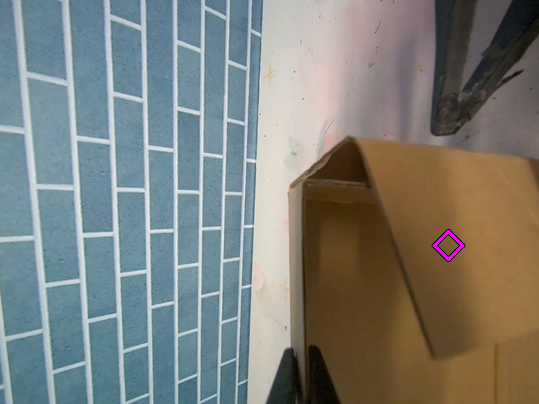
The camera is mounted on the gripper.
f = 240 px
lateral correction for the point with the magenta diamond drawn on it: right
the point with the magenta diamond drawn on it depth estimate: 3 inches
